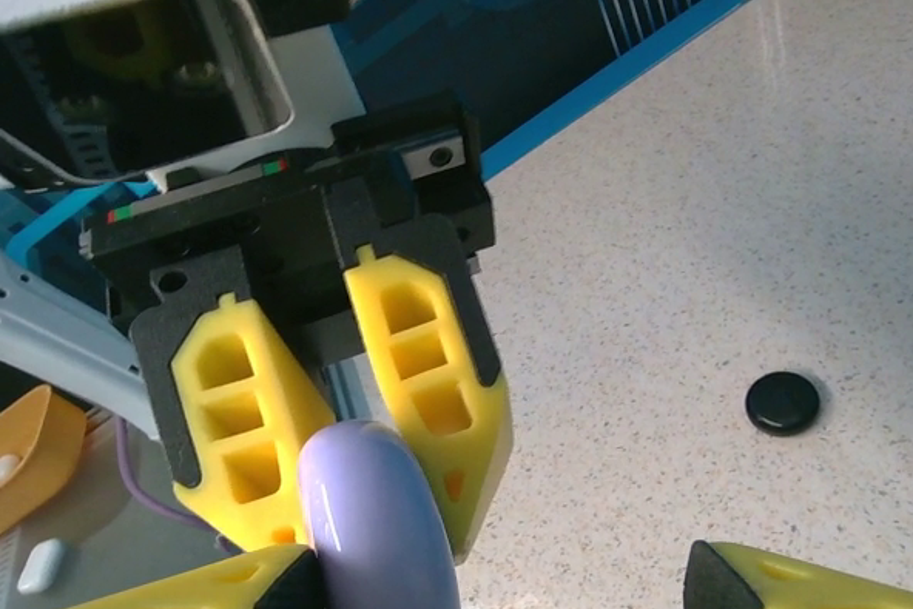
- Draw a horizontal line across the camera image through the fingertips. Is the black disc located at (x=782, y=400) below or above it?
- In the camera image, the black disc located at (x=782, y=400) is above the fingertips.
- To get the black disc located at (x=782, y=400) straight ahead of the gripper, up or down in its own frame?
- The gripper should go down.
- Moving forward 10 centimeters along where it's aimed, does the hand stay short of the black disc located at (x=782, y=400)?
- yes
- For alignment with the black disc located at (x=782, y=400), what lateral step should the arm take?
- Estimate: 198 millimeters to the right.
